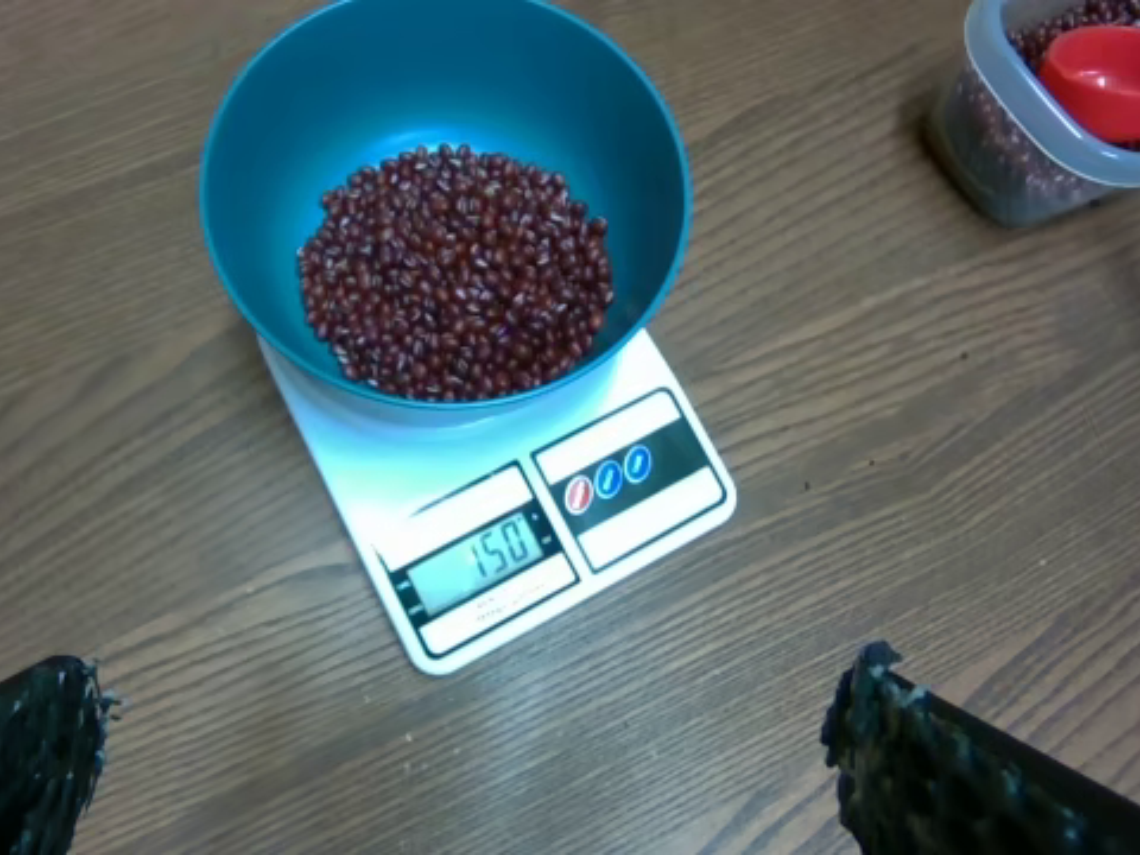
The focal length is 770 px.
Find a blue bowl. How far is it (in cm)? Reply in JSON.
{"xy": [393, 74], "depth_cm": 31.5}
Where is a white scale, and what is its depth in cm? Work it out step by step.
Location: (509, 509)
Edges: (342, 514), (659, 356)
Apparent size = √((659 − 342)² + (514 − 356)²) = 354 px
Real size ≈ 15.2 cm
Depth = focal length × real size / apparent size = 770 × 15.2 / 354 = 33.1 cm
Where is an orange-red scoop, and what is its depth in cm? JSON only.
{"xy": [1126, 74], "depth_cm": 37.2}
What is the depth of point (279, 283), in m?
0.306
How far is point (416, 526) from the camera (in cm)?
31.4
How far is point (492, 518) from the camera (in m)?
0.317
